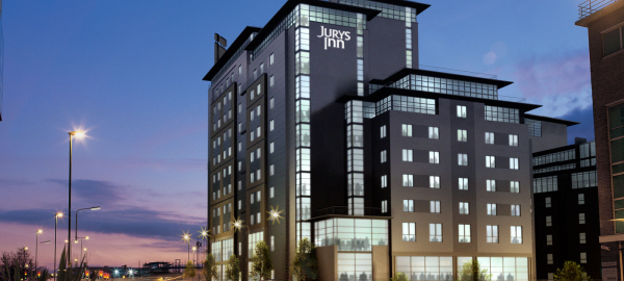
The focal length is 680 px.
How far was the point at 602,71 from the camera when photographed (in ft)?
155

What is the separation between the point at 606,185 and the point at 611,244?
4065 millimetres

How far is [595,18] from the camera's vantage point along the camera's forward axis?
4772cm

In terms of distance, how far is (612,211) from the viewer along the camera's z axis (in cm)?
4522

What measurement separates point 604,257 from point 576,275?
26.3 metres

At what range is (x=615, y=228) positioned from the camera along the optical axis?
4450 cm

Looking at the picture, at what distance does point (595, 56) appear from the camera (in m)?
47.9

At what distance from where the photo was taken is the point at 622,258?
4325 cm

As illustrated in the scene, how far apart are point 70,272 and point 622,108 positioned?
126ft

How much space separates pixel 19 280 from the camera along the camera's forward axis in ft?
63.7

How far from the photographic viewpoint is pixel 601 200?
46.2m

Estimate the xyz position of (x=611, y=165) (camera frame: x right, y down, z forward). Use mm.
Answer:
(20269, 1727, 46094)

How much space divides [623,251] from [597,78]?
40.0ft

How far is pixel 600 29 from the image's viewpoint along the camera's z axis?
156ft

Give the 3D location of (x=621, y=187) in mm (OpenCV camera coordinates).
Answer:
(20477, 3132, 45000)

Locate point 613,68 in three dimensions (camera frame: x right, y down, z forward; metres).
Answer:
(20.51, -4.92, 46.31)

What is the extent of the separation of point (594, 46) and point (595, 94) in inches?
135

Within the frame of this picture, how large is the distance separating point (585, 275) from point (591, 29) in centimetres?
3998
